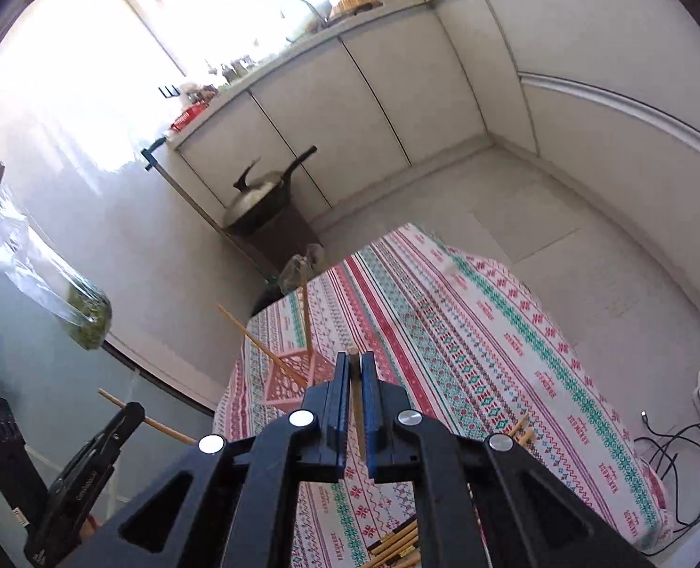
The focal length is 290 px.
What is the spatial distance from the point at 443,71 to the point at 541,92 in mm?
487

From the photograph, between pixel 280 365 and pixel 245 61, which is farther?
pixel 245 61

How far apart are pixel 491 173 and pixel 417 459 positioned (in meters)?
1.197

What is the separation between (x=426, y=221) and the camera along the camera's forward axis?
3.328ft

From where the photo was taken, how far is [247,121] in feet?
3.163

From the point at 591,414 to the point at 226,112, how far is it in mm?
1319

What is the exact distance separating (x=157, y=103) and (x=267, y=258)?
965 millimetres

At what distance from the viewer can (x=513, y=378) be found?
29.0cm

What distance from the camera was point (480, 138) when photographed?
1.095 m

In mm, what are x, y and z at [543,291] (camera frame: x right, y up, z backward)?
(473, -16, -597)

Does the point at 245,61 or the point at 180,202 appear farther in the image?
the point at 245,61

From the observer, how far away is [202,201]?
1061mm

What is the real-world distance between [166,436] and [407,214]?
106.3 centimetres

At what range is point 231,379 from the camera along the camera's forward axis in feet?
1.922

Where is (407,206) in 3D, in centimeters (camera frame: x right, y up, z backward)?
(23.4, 32.0, -114.6)

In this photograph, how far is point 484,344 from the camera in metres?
0.342

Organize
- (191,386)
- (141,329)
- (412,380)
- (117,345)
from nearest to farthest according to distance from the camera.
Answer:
(412,380) → (117,345) → (141,329) → (191,386)

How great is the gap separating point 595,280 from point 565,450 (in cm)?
52.9

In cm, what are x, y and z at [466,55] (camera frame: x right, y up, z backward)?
(43.4, 87.2, -77.5)

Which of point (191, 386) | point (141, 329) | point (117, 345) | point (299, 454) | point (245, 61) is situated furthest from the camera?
point (245, 61)

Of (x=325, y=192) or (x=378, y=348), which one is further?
(x=325, y=192)

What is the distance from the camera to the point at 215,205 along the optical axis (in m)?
1.141

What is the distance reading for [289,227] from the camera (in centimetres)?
103.1
